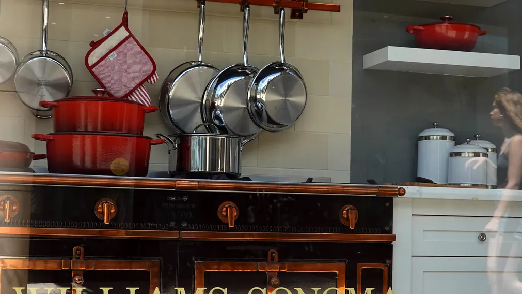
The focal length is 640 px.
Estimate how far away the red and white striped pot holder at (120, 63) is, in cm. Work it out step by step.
Opposite edges: (110, 31), (150, 106)
Physical size ≈ 23.1 cm
Apparent size = √((150 − 110)² + (106 − 31)²) = 85 px
Distance = focal length × physical size / apparent size = 640 × 23.1 / 85 = 173.9 cm
